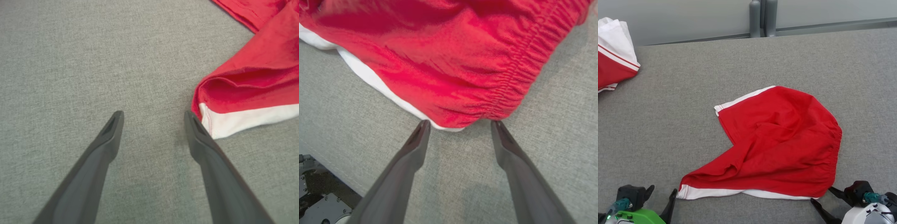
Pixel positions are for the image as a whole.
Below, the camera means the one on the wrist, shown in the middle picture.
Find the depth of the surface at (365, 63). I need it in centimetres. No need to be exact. 14 centimetres
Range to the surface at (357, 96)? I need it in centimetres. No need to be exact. 14 centimetres
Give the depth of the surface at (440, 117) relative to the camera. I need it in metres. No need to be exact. 0.11 metres
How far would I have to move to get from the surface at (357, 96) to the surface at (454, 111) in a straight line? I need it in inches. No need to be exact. 4 inches
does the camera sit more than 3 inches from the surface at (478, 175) yep
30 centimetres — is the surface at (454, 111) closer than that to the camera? yep
